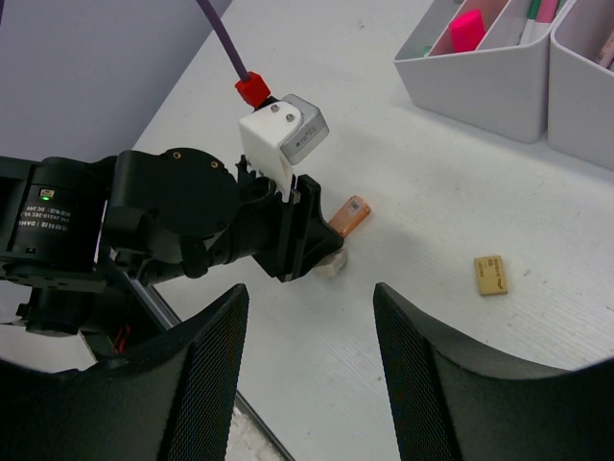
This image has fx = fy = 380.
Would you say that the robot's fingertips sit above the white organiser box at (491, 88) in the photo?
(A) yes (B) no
B
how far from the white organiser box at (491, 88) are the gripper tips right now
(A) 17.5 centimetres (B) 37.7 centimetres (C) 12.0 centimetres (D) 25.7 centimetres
D
